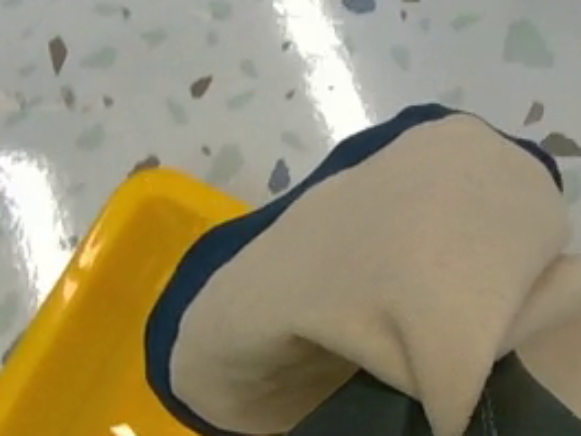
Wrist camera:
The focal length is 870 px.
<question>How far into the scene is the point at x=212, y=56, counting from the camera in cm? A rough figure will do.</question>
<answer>41</answer>
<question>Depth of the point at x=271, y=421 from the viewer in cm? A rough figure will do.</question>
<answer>14</answer>
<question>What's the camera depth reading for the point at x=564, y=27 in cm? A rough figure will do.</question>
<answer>40</answer>
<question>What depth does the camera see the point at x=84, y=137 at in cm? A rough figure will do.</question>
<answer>41</answer>
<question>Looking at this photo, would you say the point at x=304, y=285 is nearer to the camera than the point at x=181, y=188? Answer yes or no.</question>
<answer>yes</answer>
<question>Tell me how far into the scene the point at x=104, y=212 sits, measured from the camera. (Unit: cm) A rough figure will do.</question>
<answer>33</answer>
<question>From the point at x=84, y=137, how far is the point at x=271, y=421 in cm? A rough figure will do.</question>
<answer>29</answer>
